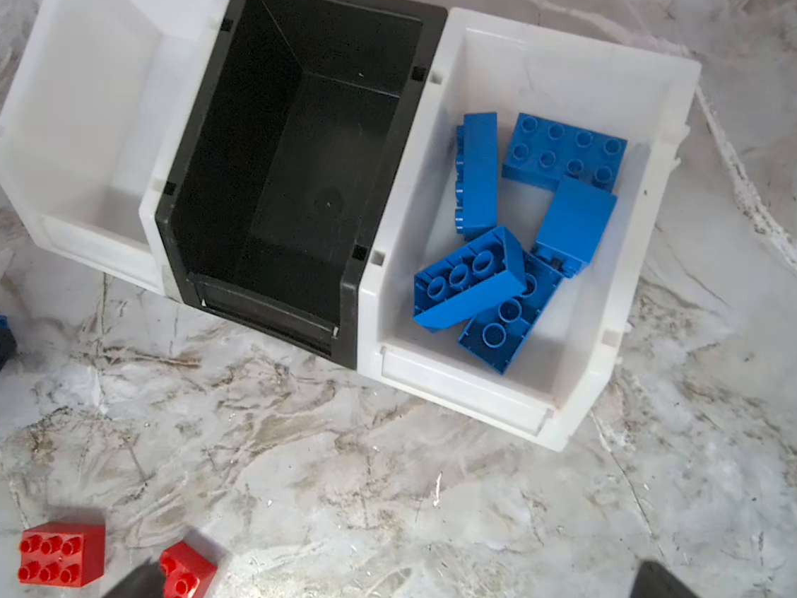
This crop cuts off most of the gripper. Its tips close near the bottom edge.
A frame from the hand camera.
From the end effector fingertips to the small blue square brick near (581, 206) it is 220 millimeters.
